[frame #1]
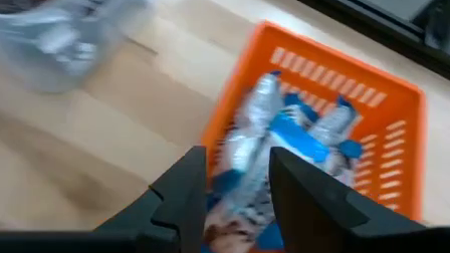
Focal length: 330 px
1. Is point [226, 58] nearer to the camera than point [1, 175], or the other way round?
point [1, 175]
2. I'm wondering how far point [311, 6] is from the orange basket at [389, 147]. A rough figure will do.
16cm
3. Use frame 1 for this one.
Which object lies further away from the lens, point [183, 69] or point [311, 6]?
point [311, 6]
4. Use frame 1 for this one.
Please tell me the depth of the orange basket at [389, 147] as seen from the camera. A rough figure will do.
21cm
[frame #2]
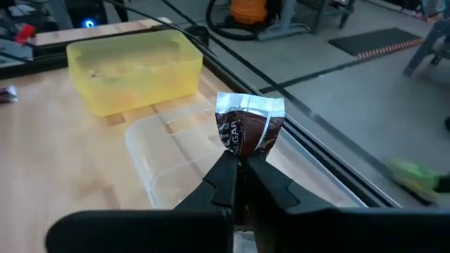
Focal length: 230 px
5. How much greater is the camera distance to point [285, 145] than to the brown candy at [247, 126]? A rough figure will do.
22cm
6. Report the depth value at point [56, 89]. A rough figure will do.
38cm
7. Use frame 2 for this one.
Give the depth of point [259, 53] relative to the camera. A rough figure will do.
246cm
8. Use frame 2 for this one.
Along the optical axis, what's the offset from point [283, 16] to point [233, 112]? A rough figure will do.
-258cm
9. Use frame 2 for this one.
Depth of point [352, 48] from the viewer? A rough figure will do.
265cm
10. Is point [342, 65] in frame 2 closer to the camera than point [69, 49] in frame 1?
nope
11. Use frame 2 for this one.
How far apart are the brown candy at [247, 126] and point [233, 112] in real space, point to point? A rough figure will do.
1cm
